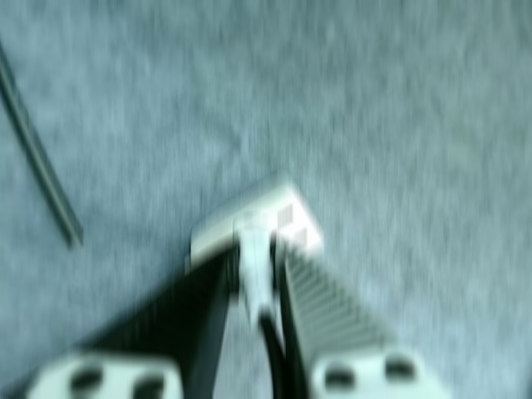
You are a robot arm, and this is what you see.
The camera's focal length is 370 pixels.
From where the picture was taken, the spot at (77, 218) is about 148 mm away.
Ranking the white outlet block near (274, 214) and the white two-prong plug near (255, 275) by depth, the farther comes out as the white outlet block.
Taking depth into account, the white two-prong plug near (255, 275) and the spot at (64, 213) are 80 mm apart.
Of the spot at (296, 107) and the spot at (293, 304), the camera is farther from the spot at (296, 107).
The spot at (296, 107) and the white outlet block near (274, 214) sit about 45 mm from each other.
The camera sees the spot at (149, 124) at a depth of 143 mm.
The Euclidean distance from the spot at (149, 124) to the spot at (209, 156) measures 26 mm.
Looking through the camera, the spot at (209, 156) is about 152 mm away.
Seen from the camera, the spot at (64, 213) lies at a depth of 145 mm.
